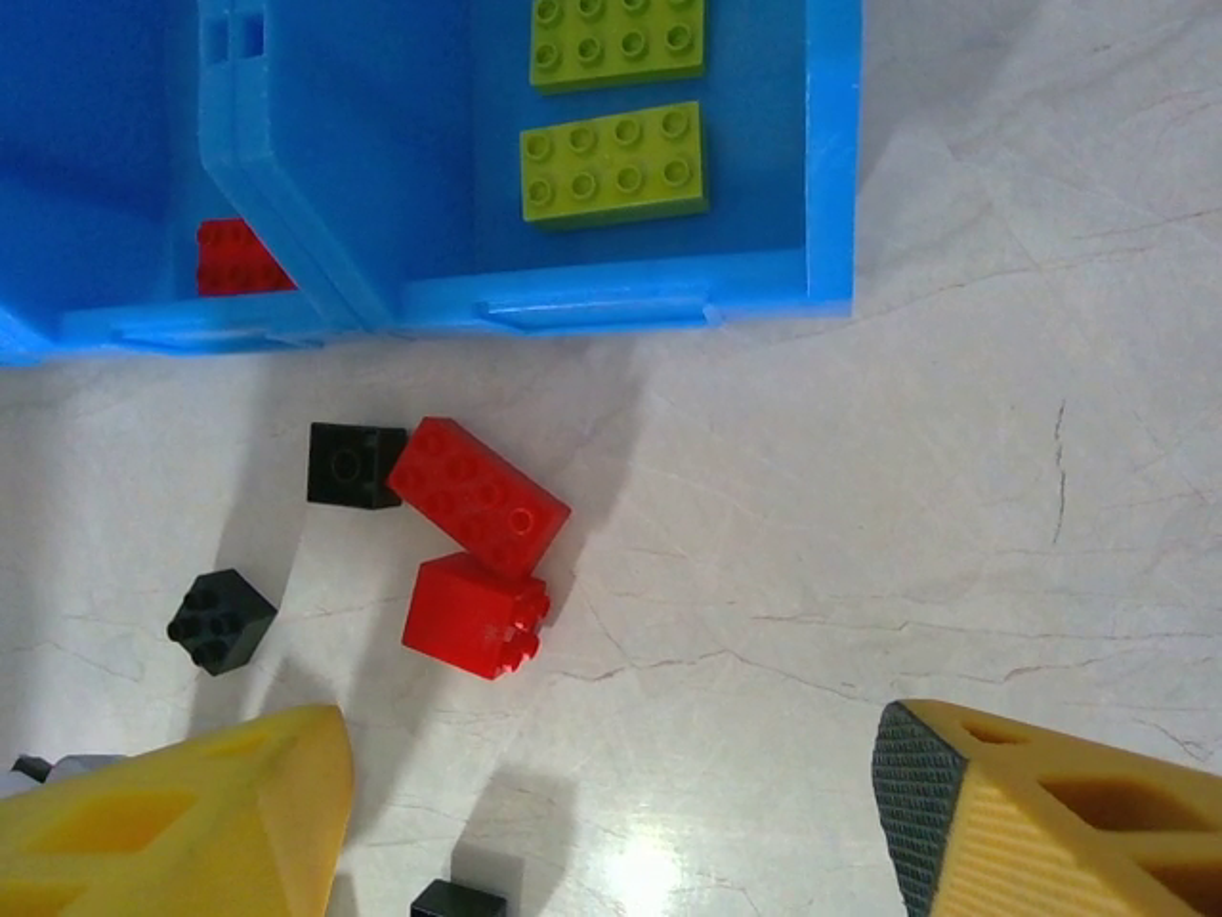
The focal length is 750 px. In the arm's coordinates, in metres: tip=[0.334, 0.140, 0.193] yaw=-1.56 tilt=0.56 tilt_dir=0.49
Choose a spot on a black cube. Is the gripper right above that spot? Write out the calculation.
Black cube: at (354, 459)
Going straight down, the gripper lands at: (753, 574)
Offset right in the picture ≈ -0.149 m
Offset up in the picture ≈ 0.044 m
Picture right, in the arm's axes = (cos(yaw), sin(yaw)) = (cos(-1.56), sin(-1.56)) = (0.011, -1.000)
Picture up, in the arm's axes = (-sin(yaw), cos(yaw)) = (1.000, 0.011)
Move = offset right · picture right + offset up · picture up = -0.149 · (0.011, -1.000) + 0.044 · (1.000, 0.011) = (0.042, 0.149) m
New position = tip + move = (0.334, 0.140) + (0.042, 0.149) = (0.376, 0.289) m
Distance to move = √(0.042² + 0.149²) = 0.155 m
Lined up (within 0.02 m)? 0.155 ≥ 0.02, so no
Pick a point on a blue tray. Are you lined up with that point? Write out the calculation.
Blue tray: at (354, 128)
Going straight down, the gripper lands at: (753, 574)
Offset right in the picture ≈ -0.107 m
Offset up in the picture ≈ 0.139 m
Picture right, in the arm's axes = (cos(yaw), sin(yaw)) = (cos(-1.56), sin(-1.56)) = (0.011, -1.000)
Picture up, in the arm's axes = (-sin(yaw), cos(yaw)) = (1.000, 0.011)
Move = offset right · picture right + offset up · picture up = -0.107 · (0.011, -1.000) + 0.139 · (1.000, 0.011) = (0.138, 0.109) m
New position = tip + move = (0.334, 0.140) + (0.138, 0.109) = (0.472, 0.249) m
Distance to move = √(0.138² + 0.109²) = 0.176 m
Lined up (within 0.02 m)? 0.176 ≥ 0.02, so no
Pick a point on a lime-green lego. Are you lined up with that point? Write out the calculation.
Lime-green lego: at (587, 42)
Going straight down, the gripper lands at: (753, 574)
Offset right in the picture ≈ -0.053 m
Offset up in the picture ≈ 0.191 m
Picture right, in the arm's axes = (cos(yaw), sin(yaw)) = (cos(-1.56), sin(-1.56)) = (0.011, -1.000)
Picture up, in the arm's axes = (-sin(yaw), cos(yaw)) = (1.000, 0.011)
Move = offset right · picture right + offset up · picture up = -0.053 · (0.011, -1.000) + 0.191 · (1.000, 0.011) = (0.190, 0.055) m
New position = tip + move = (0.334, 0.140) + (0.190, 0.055) = (0.524, 0.195) m
Distance to move = √(0.190² + 0.055²) = 0.198 m
Lined up (within 0.02 m)? 0.198 ≥ 0.02, so no
